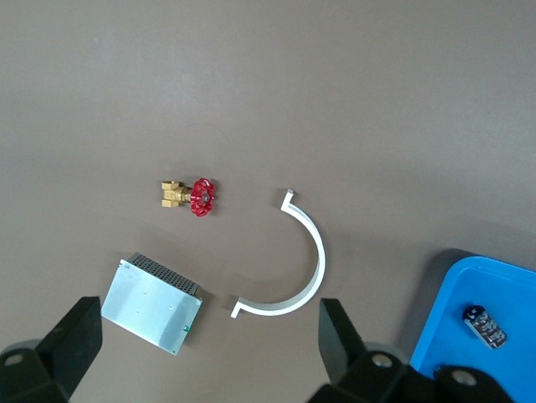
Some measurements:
how much further forward from the gripper tips to the dark cylindrical electrolytic capacitor
=> about 28.4 centimetres
In the image from the wrist camera, what shift lines the gripper up on the dark cylindrical electrolytic capacitor?
=> 31.5 centimetres to the right; 13.8 centimetres down
